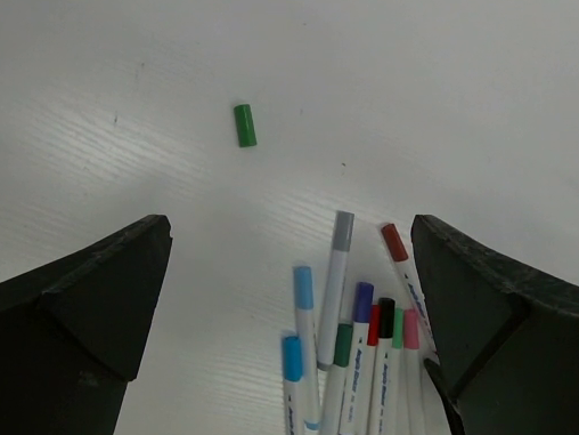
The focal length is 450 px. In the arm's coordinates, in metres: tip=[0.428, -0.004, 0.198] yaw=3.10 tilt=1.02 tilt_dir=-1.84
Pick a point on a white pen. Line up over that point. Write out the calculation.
White pen: at (343, 224)
Going straight down, the gripper lands at: (214, 217)
Error right in the picture ≈ 0.099 m
Error up in the picture ≈ -0.006 m
Picture right, in the arm's axes = (cos(yaw), sin(yaw)) = (cos(3.10), sin(3.10)) = (-0.999, 0.042)
Picture up, in the arm's axes = (-sin(yaw), cos(yaw)) = (-0.042, -0.999)
Move = error right × picture right + error up × picture up = 0.099 × (-0.999, 0.042) + (-0.006) × (-0.042, -0.999) = (-0.099, 0.010) m
New position = tip + move = (0.428, -0.004) + (-0.099, 0.010) = (0.329, 0.006) m
Length of the move = √((-0.099)² + 0.010²) = 0.100 m
Lined up before the move (within 0.02 m)? 0.100 ≥ 0.02, so no
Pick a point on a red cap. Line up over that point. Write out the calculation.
Red cap: at (393, 242)
Going straight down, the gripper lands at: (214, 217)
Error right in the picture ≈ 0.143 m
Error up in the picture ≈ -0.021 m
Picture right, in the arm's axes = (cos(yaw), sin(yaw)) = (cos(3.10), sin(3.10)) = (-0.999, 0.042)
Picture up, in the arm's axes = (-sin(yaw), cos(yaw)) = (-0.042, -0.999)
Move = error right × picture right + error up × picture up = 0.143 × (-0.999, 0.042) + (-0.021) × (-0.042, -0.999) = (-0.142, 0.027) m
New position = tip + move = (0.428, -0.004) + (-0.142, 0.027) = (0.286, 0.023) m
Length of the move = √((-0.142)² + 0.027²) = 0.145 m
Lined up before the move (within 0.02 m)? 0.145 ≥ 0.02, so no
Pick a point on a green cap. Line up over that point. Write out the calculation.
Green cap: at (343, 341)
Going straight down, the gripper lands at: (214, 217)
Error right in the picture ≈ 0.098 m
Error up in the picture ≈ -0.096 m
Picture right, in the arm's axes = (cos(yaw), sin(yaw)) = (cos(3.10), sin(3.10)) = (-0.999, 0.042)
Picture up, in the arm's axes = (-sin(yaw), cos(yaw)) = (-0.042, -0.999)
Move = error right × picture right + error up × picture up = 0.098 × (-0.999, 0.042) + (-0.096) × (-0.042, -0.999) = (-0.094, 0.100) m
New position = tip + move = (0.428, -0.004) + (-0.094, 0.100) = (0.334, 0.096) m
Length of the move = √((-0.094)² + 0.100²) = 0.137 m
Lined up before the move (within 0.02 m)? 0.137 ≥ 0.02, so no
